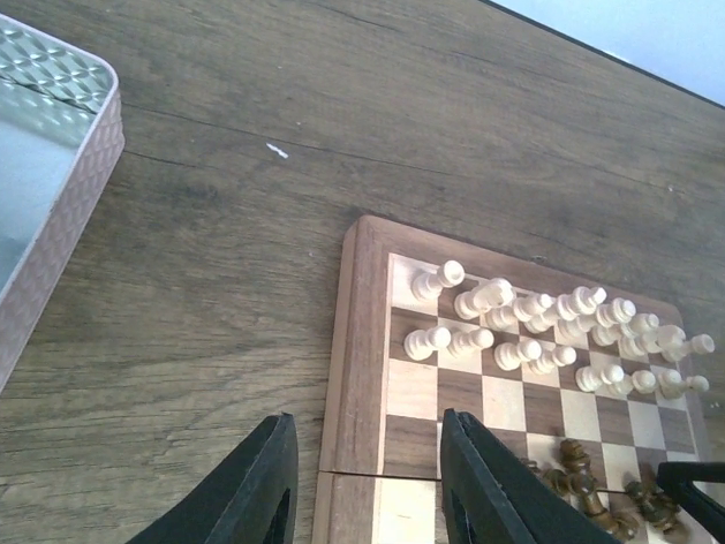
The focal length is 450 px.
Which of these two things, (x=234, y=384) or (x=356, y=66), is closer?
(x=234, y=384)

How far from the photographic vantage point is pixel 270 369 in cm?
24.0

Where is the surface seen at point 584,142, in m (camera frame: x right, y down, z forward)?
(0.219, -0.127, 0.440)

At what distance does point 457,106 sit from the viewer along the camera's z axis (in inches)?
14.94

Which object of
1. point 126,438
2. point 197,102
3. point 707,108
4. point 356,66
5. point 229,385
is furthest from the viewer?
point 707,108

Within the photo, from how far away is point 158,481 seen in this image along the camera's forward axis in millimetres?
203

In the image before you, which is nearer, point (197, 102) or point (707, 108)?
point (197, 102)

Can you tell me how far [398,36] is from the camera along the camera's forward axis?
380 mm

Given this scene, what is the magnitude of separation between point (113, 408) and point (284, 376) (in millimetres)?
81

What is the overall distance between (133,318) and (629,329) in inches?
11.66

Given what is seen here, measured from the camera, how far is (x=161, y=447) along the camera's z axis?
20.8 centimetres

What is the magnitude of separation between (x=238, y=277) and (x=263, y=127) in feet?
0.345

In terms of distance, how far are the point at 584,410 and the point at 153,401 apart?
0.834 feet

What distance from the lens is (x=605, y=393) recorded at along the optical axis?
0.299 m

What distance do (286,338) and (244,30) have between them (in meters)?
0.219

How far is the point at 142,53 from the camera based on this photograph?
0.906ft

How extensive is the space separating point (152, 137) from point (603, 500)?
0.342m

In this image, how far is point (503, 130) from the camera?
393 millimetres

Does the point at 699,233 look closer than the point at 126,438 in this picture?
No

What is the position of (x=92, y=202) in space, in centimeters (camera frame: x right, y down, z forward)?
(-13.6, -3.5, 22.8)

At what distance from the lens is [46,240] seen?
0.185 metres

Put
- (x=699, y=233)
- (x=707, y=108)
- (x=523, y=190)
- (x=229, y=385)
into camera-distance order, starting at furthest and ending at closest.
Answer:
1. (x=707, y=108)
2. (x=699, y=233)
3. (x=523, y=190)
4. (x=229, y=385)

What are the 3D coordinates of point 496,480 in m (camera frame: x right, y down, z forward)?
(0.019, 0.030, 0.063)
